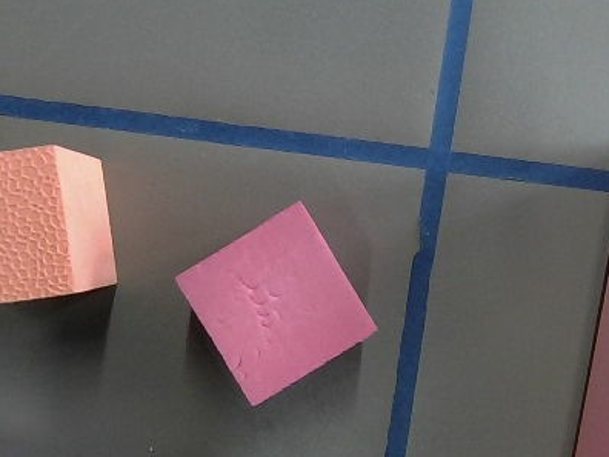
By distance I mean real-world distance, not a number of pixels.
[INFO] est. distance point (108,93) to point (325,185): 11.2 centimetres
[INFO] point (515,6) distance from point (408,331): 16.0 centimetres
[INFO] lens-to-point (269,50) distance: 34.1 centimetres
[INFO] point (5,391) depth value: 34.3 centimetres
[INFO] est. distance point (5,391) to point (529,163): 27.7 centimetres
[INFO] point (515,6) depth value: 34.1 centimetres
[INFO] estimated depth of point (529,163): 34.1 centimetres
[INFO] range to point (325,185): 34.2 centimetres
